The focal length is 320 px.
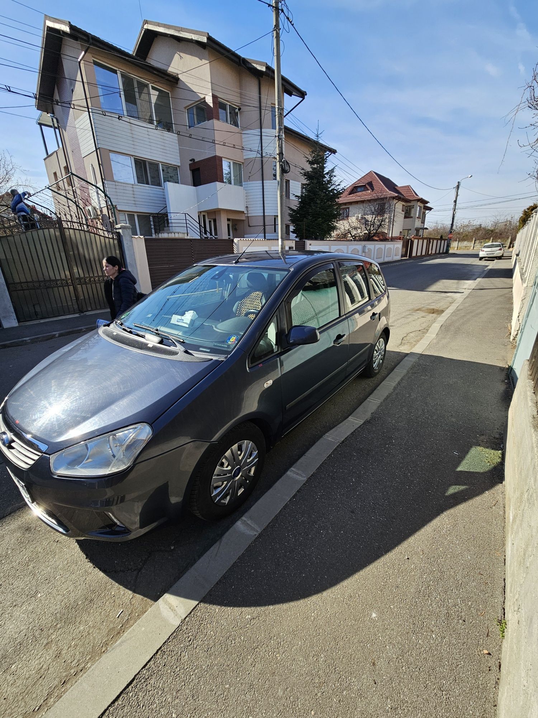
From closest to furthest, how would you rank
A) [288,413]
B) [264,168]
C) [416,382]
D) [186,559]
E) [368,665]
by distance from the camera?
[368,665] < [186,559] < [288,413] < [416,382] < [264,168]

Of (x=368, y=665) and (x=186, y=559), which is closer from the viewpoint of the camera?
(x=368, y=665)

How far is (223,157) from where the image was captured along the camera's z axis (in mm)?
18375

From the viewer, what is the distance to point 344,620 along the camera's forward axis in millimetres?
1718

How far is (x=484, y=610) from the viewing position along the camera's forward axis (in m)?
1.75

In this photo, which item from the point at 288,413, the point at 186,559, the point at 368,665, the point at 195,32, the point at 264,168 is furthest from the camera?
the point at 264,168

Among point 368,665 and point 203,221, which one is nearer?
point 368,665

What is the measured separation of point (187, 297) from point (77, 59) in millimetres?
18689

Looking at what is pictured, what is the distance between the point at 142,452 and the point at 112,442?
18 cm

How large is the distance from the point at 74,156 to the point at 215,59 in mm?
9151

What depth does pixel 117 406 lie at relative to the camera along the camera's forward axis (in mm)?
1854

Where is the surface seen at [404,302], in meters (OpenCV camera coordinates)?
(4.42, -1.83, 10.31)

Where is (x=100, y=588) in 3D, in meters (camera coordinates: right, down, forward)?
(-1.01, 1.38, 1.90)

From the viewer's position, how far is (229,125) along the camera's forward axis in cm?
1836

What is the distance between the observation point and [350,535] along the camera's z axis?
2207mm

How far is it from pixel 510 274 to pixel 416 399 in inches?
717

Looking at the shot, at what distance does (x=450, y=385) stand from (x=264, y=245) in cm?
1273

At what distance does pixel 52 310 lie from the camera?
28.9 feet

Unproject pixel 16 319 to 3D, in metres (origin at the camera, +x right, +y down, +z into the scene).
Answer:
(-6.41, -1.00, 8.02)

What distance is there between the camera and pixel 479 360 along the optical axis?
526 cm

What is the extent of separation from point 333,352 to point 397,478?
128 centimetres

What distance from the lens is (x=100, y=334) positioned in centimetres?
287
